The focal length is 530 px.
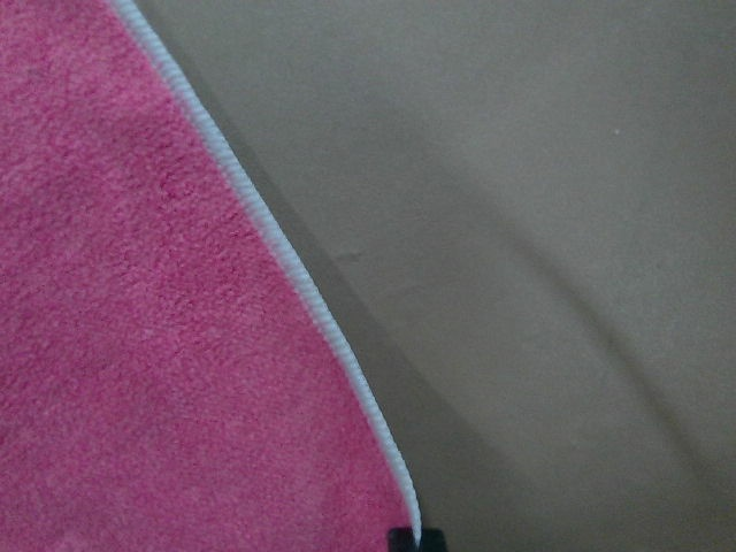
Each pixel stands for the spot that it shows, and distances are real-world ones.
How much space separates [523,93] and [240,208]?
0.09 m

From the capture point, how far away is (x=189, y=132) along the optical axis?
164mm

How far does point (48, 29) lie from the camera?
164mm

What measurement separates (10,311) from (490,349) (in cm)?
15.3

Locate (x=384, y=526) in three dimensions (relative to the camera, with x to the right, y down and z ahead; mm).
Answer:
(5, 81, 171)

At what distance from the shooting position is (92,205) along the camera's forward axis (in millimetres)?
167

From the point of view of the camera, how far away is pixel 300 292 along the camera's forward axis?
167mm

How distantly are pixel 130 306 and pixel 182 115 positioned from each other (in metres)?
0.06

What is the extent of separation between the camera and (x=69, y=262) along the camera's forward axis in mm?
168

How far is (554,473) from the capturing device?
17.0 cm

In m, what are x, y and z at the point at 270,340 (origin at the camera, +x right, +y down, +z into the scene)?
(-0.031, 0.021, 0.169)

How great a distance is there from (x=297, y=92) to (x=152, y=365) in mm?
98

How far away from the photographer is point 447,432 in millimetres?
171

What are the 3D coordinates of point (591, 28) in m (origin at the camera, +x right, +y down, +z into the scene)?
(0.068, -0.075, 0.161)

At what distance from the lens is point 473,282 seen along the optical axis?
6.59 inches

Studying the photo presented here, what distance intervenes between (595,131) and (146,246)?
144 millimetres

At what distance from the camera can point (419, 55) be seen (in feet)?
0.54

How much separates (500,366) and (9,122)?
0.565ft
